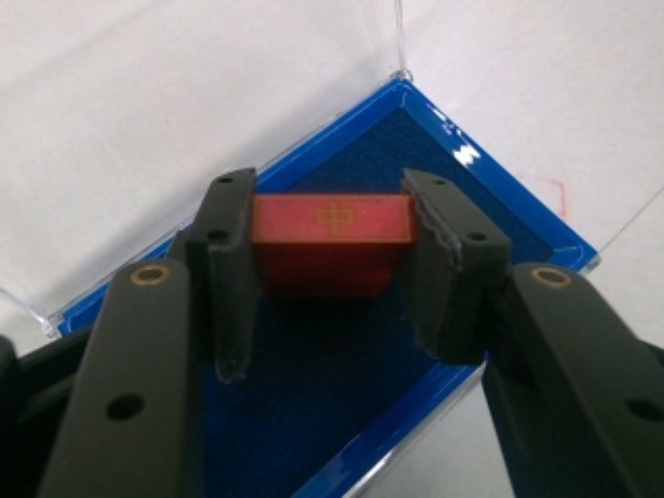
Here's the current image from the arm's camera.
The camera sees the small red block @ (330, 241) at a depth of 9.5cm.
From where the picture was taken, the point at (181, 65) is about 17.0cm away.
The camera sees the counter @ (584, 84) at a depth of 17.7cm.
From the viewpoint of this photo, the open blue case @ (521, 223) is 13.8cm away.
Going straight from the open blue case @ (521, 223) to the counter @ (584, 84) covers 7.8cm.
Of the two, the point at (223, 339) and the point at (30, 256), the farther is the point at (30, 256).
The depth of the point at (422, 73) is 17.5cm.
